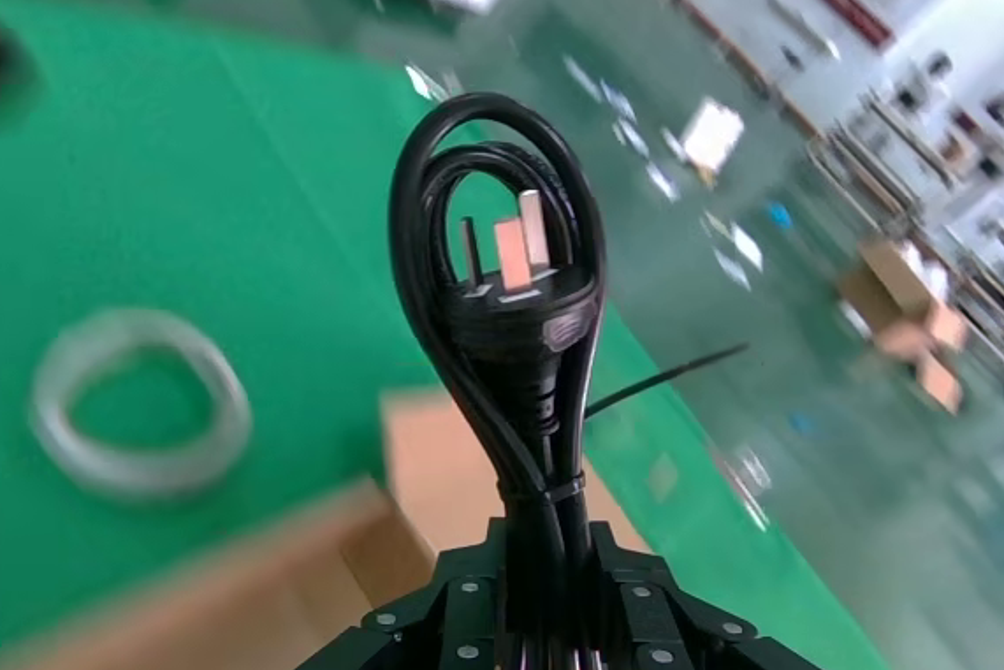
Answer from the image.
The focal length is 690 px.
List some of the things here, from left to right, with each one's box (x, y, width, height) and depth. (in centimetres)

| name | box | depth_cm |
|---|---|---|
| white tape roll | [32, 310, 219, 191] | 33.3 |
| cardboard box | [837, 241, 132, 170] | 369.1 |

